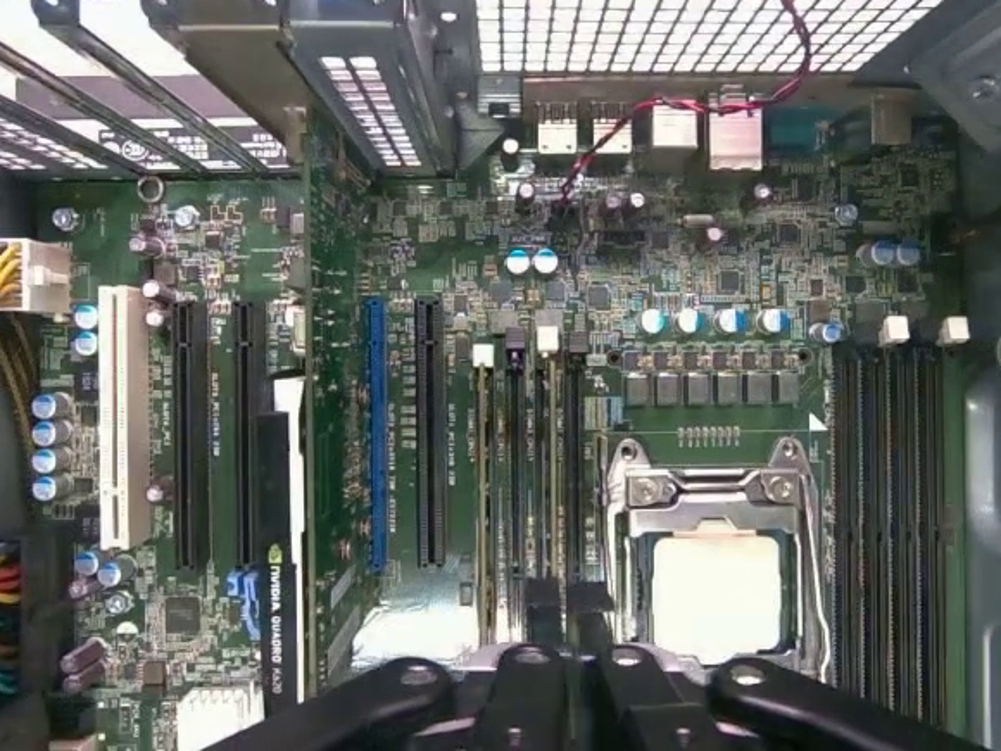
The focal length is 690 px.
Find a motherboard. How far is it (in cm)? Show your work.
Position in the image: (389, 406)
Endpoints: (68, 439), (954, 425)
Size in pixels = √((954 − 68)² + (439 − 425)²) = 886 px
True size ≈ 30.6 cm
Distance from the camera = focal length × true size ÷ size in pixels = 690 × 30.6 ÷ 886 = 23.8 cm
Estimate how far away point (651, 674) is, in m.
0.107
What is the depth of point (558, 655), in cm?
11.7
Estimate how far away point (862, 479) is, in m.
0.238
